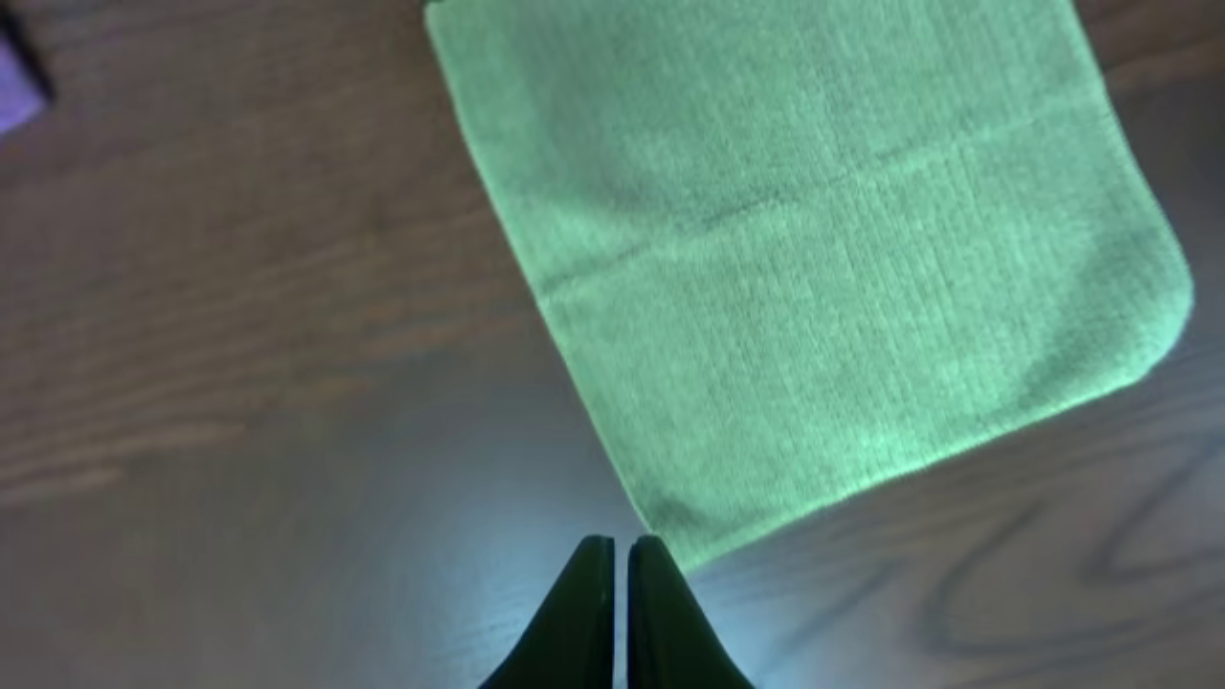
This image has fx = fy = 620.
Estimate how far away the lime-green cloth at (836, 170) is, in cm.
31.5
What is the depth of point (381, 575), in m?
0.30
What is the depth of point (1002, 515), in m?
0.32
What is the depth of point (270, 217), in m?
0.30
